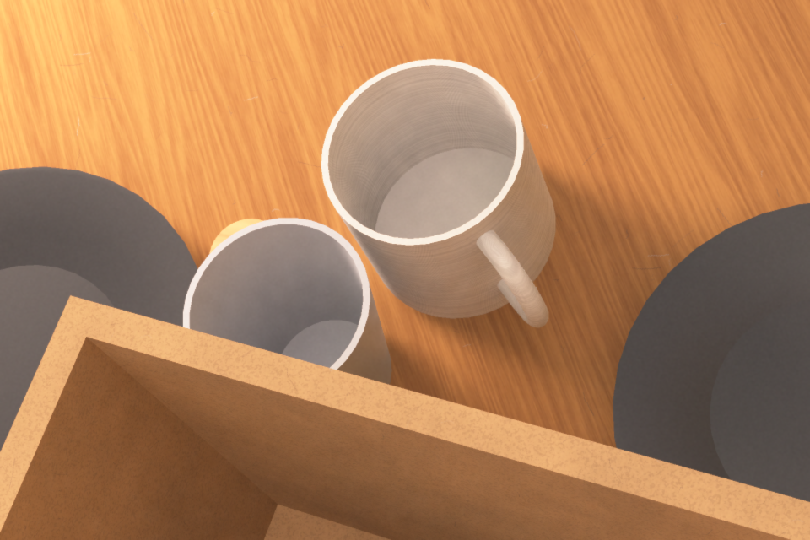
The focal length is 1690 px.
In camera coordinates, the cup near (291, 297) has a depth of 79.0 centimetres.
In camera coordinates, point (36, 225) has a depth of 86.5 centimetres.
The image puts the mug near (436, 180) at a depth of 82.7 centimetres.
The depth at point (346, 250) is 72.9 centimetres.
Seen from the camera, point (19, 388) lies at a depth of 83.7 centimetres.
Ranking point (16, 119) and point (118, 410) by depth, the farther comes out as point (16, 119).
